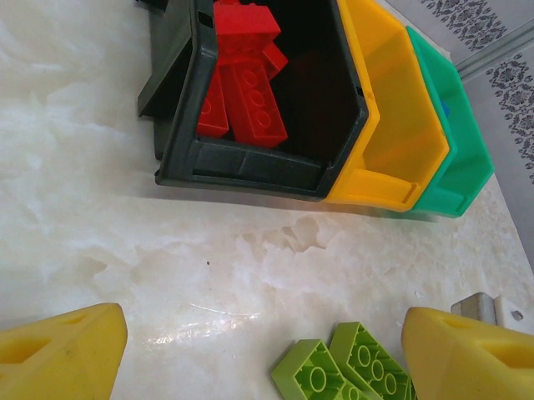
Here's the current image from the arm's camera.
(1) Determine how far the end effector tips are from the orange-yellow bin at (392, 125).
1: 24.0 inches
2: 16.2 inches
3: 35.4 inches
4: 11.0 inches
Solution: 4
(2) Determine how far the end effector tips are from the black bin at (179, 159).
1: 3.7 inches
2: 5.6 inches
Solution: 1
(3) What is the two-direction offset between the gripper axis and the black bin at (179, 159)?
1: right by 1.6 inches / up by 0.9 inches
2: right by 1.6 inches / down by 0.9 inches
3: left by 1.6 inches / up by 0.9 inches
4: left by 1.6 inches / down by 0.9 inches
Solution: 3
